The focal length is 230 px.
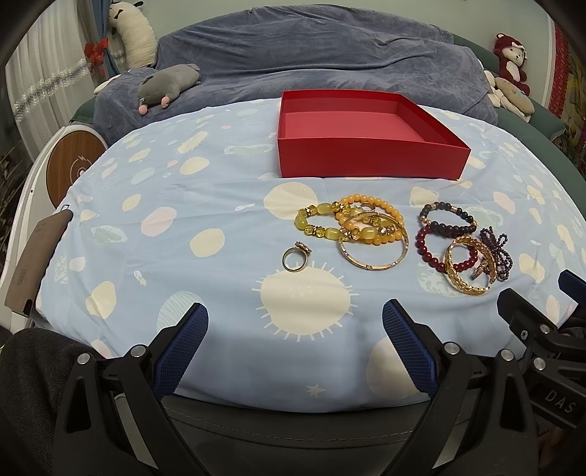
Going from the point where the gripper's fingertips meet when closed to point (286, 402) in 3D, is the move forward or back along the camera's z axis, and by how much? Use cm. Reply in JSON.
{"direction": "back", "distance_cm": 1.8}

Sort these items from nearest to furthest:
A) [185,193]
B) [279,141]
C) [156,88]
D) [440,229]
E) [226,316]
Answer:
[226,316] < [440,229] < [279,141] < [185,193] < [156,88]

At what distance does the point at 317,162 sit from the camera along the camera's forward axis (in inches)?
9.04

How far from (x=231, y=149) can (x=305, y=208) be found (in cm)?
17.5

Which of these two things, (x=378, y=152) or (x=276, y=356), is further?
(x=378, y=152)

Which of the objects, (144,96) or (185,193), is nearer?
(185,193)

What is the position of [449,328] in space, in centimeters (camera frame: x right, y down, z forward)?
(11.5, 6.7, 12.7)

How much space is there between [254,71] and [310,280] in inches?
52.68

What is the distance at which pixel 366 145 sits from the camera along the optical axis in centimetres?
21.2

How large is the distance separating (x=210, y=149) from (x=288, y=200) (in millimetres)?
184

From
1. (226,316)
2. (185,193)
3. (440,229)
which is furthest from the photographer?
(185,193)

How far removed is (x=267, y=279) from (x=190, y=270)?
0.224 ft

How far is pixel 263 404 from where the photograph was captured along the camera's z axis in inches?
4.45

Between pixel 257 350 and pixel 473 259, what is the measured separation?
0.198 meters

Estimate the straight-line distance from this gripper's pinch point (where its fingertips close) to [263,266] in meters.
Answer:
0.053

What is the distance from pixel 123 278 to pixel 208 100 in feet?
3.099

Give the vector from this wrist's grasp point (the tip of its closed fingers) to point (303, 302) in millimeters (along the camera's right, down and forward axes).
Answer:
(7, 11, 23)

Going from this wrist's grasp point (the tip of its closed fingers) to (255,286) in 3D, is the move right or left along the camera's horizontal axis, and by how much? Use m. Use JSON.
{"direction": "left", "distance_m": 0.029}

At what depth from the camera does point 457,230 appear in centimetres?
17.3

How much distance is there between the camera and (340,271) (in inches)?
6.64

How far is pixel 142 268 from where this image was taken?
7.03 inches

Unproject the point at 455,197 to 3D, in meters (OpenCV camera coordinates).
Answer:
(0.192, -0.048, 0.215)

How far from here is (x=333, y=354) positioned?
0.419 ft

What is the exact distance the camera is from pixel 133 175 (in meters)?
0.302

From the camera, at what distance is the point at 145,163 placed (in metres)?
0.324

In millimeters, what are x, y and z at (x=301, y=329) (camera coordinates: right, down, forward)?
(5, 61, 141)
